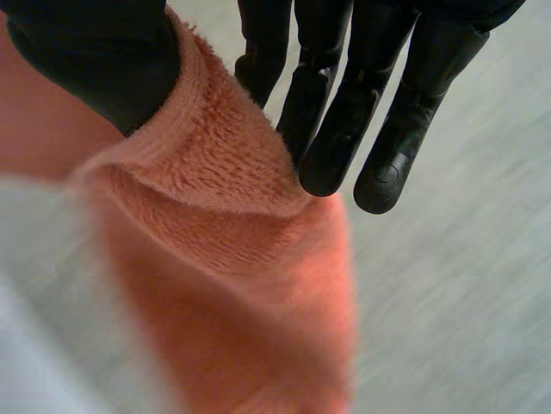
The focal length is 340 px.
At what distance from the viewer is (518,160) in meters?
0.644

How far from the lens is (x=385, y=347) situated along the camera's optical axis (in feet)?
1.908

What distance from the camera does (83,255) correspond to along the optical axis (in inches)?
24.16

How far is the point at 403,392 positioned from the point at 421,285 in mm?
182

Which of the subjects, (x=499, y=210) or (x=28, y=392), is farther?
(x=499, y=210)

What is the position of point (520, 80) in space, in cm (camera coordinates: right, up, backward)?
(49.8, 24.8, -67.4)

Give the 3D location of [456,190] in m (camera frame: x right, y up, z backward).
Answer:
(0.347, 0.026, -0.635)

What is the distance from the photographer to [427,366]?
575mm

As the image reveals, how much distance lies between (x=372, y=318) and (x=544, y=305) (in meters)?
0.308

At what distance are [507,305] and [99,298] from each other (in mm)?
724

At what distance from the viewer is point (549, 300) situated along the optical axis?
596 mm

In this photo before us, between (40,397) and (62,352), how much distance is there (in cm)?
9.6

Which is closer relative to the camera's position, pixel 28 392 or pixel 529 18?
pixel 28 392

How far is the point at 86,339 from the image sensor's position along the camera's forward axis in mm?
586

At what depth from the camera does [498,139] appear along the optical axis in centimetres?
65.2

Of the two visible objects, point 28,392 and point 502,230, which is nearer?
point 28,392

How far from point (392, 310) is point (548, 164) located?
0.417 meters

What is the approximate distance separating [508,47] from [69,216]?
36.53 inches

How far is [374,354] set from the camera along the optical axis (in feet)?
1.902

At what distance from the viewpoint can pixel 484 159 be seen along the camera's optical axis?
0.645 metres

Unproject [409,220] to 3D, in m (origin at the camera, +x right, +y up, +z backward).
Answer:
(0.252, -0.030, -0.624)
